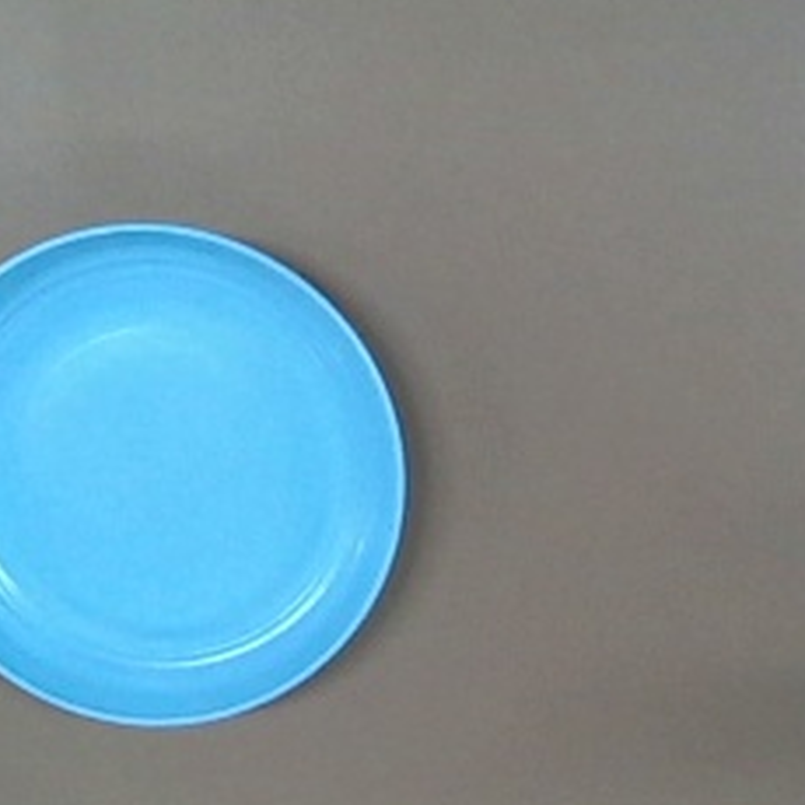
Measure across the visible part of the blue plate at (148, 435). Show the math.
Physical size ≈ 19.9 cm
Edges: (150, 225), (150, 722)
Size in pixels = 722 − 225 = 497 px
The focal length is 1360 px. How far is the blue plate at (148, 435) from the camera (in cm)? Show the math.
Depth = focal length × physical size / size in pixels = 1360 × 19.9 / 497 = 54.5 cm
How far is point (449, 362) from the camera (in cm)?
54.1
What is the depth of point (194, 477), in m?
0.547
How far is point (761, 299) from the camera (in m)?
0.534
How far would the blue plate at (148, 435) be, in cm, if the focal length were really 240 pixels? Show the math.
Depth = focal length × physical size / size in pixels = 240 × 19.9 / 497 = 9.6 cm
